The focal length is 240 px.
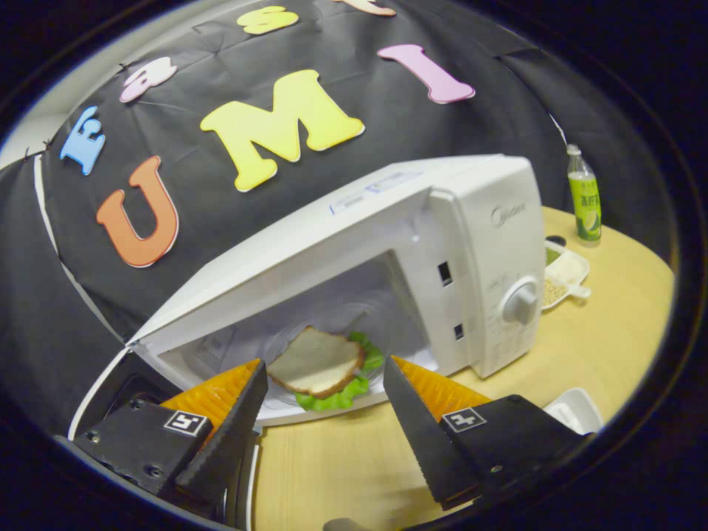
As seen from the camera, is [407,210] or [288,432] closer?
[407,210]

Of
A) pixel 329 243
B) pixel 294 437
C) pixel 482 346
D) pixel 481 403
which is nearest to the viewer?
pixel 481 403

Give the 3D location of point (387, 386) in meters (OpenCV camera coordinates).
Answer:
(0.025, 0.089, 0.135)

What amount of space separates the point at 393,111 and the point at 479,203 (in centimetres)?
52.5

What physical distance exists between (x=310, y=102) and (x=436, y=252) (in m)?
0.56

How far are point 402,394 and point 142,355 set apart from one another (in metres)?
0.24

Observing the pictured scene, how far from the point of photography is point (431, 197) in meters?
0.15

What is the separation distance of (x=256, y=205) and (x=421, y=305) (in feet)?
1.54

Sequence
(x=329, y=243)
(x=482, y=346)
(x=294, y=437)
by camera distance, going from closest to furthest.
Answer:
1. (x=329, y=243)
2. (x=482, y=346)
3. (x=294, y=437)

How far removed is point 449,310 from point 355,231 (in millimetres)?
129

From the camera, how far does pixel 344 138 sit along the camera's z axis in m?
0.49

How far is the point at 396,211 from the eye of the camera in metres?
0.15

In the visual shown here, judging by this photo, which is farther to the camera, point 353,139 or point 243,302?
point 353,139

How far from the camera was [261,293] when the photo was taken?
0.15 metres

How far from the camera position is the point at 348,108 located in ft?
1.53

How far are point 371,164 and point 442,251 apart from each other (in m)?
0.44

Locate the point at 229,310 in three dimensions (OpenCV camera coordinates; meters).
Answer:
(-0.088, 0.037, 0.150)

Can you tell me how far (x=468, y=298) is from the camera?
183 mm

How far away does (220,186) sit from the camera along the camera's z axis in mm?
472

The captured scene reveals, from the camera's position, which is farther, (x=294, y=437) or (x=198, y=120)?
(x=198, y=120)

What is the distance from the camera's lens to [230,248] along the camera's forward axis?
51.7 centimetres

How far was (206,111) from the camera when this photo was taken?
405mm

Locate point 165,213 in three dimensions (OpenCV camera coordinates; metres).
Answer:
(-0.465, -0.157, 0.440)
